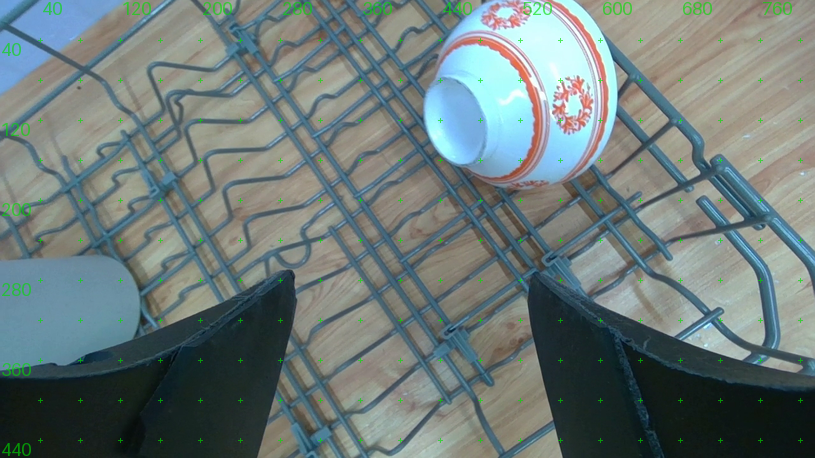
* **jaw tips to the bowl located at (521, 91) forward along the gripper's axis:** 10 centimetres
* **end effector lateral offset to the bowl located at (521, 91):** right by 5 centimetres
